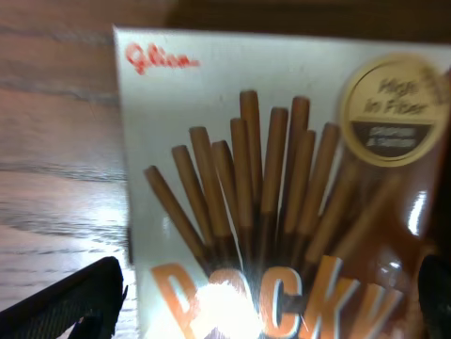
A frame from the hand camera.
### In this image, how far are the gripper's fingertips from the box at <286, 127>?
approximately 51 mm

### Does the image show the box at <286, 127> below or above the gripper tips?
above

